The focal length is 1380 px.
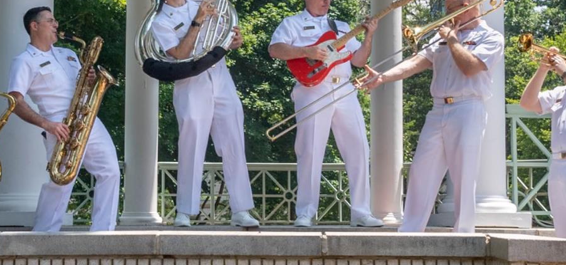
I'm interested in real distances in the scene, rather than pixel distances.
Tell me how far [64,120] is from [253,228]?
1.91 m

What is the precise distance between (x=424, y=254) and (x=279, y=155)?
2660 centimetres

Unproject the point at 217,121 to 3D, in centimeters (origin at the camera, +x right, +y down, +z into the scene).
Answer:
(-56, -9, 1184)

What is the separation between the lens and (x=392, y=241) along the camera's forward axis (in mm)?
9227

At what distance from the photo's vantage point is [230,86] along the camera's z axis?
11818mm

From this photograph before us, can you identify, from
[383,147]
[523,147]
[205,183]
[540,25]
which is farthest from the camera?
[540,25]

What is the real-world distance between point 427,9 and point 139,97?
137 feet

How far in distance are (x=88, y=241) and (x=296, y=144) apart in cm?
337

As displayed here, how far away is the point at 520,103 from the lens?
11.2 meters

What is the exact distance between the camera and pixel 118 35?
3120cm

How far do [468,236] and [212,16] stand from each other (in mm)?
3362

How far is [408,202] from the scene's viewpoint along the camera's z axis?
10.7 meters

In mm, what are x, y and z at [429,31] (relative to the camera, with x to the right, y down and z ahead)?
(1151, -792, 10810)

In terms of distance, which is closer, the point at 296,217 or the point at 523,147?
the point at 296,217

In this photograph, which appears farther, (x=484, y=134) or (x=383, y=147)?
(x=383, y=147)

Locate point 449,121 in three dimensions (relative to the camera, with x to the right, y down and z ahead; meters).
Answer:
(1.27, -0.09, 10.56)

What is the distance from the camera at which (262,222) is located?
56.4 feet

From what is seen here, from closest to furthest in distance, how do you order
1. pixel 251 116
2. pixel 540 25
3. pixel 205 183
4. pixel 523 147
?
pixel 205 183
pixel 251 116
pixel 523 147
pixel 540 25

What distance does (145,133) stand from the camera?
56.9 ft

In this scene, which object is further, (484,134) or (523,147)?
(523,147)

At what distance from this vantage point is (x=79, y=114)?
10.7m

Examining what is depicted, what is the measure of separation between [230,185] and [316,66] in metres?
1.33

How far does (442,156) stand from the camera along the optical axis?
1067 centimetres
